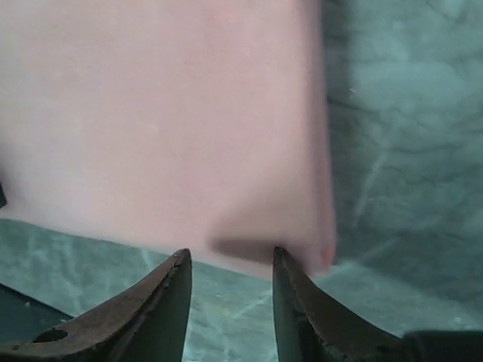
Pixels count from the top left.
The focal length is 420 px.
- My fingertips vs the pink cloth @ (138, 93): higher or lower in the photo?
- The fingertips are lower in the photo.
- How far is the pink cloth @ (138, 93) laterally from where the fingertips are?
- Close to 0.035m to the left.
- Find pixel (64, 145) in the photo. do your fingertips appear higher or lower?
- The fingertips are lower in the photo.
